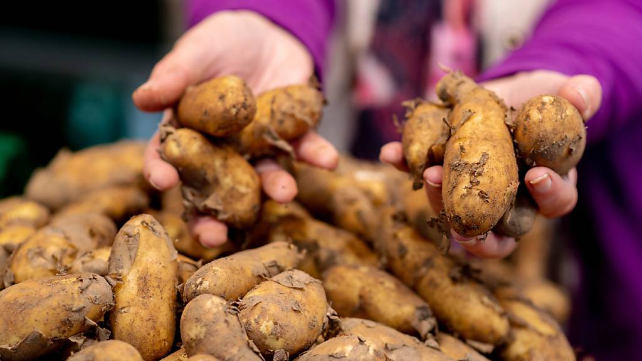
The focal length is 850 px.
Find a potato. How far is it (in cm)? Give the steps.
Position in the image: (476, 156)
Endpoints: (470, 78), (481, 234)
Apparent size = sqrt((481 - 470)**2 + (234 - 78)**2) = 156 px
Physical size ~ 9.5 cm
Distance = focal length * physical size / apparent size = 850 * 9.5 / 156 = 51.8 cm
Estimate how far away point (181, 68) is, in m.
0.626
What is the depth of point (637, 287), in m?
0.747
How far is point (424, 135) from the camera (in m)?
0.567
